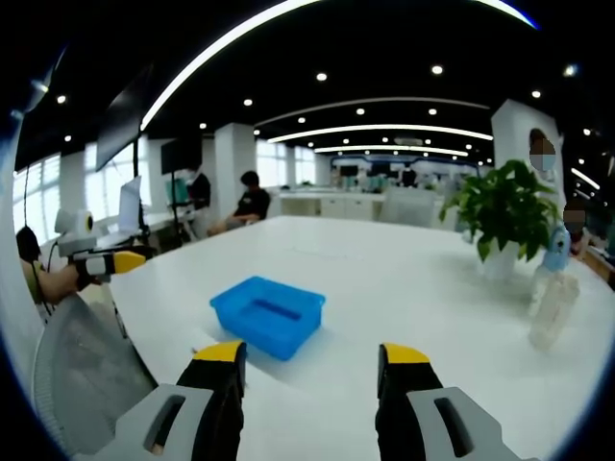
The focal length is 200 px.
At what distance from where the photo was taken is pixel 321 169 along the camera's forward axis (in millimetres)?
5735

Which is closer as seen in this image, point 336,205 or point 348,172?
point 336,205

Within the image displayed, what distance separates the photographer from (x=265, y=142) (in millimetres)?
5040

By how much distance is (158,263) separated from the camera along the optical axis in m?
0.613

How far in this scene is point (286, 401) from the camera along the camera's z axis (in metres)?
0.191

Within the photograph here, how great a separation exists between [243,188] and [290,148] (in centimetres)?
260.6

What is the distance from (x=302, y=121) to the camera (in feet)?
13.806

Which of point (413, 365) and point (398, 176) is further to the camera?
point (398, 176)

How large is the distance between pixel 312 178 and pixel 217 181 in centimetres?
281.4

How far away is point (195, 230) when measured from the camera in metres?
2.203

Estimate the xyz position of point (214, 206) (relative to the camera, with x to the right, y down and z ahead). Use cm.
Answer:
(-208.3, -86.0, 404.5)

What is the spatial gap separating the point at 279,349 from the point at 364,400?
0.133 metres

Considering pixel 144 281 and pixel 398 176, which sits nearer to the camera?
pixel 144 281

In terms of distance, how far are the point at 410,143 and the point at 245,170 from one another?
4154 millimetres

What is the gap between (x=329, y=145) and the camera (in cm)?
555.4

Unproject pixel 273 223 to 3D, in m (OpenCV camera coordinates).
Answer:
(-0.218, -0.131, 1.187)

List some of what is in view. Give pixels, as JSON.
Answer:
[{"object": "plant", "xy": [500, 206]}]

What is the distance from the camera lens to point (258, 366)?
0.246 m
